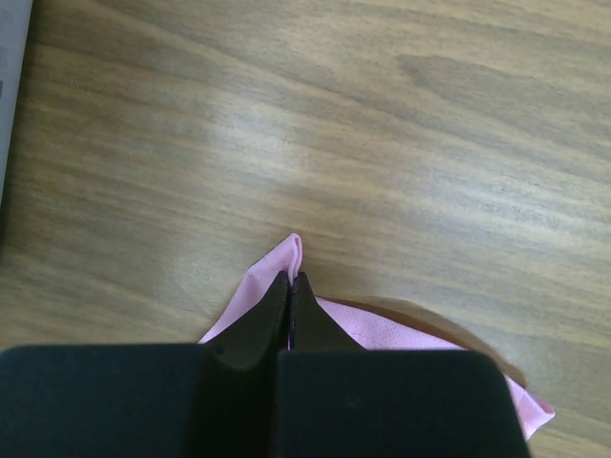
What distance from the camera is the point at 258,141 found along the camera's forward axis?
14.0 cm

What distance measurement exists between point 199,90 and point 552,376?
184 mm

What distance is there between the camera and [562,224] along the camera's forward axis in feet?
0.464

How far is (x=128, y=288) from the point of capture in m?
0.157

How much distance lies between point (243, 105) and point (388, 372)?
12.4 cm

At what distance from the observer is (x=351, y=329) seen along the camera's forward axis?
15.3cm

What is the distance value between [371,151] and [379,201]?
1.9 centimetres

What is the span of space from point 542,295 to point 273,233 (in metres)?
0.111

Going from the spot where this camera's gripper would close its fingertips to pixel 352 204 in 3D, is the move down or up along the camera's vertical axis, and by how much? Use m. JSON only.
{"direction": "up", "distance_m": 0.030}

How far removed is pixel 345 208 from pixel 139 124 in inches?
3.32

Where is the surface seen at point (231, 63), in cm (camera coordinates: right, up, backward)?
(-2.8, 6.1, -13.4)

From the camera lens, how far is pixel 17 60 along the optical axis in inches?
4.98

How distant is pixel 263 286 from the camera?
15.3 centimetres

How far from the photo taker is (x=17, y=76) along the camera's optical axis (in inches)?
5.06

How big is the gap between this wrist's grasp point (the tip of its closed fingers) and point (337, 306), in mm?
22

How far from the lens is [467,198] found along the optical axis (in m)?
0.141

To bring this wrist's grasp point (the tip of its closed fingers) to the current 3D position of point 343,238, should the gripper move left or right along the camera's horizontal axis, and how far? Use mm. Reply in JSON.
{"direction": "right", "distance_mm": 20}

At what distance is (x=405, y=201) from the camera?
0.467ft

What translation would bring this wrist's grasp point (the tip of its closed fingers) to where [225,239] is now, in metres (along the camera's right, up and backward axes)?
(-0.027, 0.017, -0.001)

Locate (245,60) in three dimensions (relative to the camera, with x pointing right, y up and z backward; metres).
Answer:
(-0.022, 0.062, -0.133)

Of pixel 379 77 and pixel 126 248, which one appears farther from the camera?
pixel 126 248

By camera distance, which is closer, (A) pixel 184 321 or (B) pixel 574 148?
(B) pixel 574 148

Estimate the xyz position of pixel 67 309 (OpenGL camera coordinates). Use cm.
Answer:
(-10.5, -3.3, -16.1)

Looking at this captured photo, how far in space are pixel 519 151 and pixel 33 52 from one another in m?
0.182
